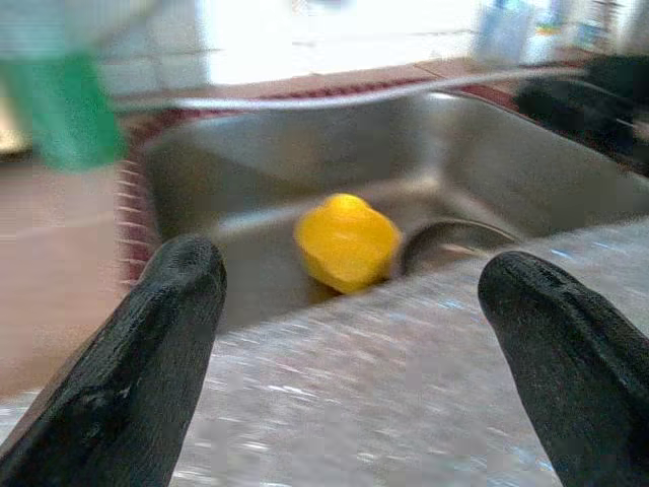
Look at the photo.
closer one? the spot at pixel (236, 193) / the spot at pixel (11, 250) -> It's the spot at pixel (11, 250).
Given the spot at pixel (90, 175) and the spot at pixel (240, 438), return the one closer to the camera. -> That's the spot at pixel (240, 438).
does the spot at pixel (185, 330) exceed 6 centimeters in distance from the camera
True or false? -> true
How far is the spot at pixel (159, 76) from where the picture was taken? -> I'd say 45.4 centimeters.
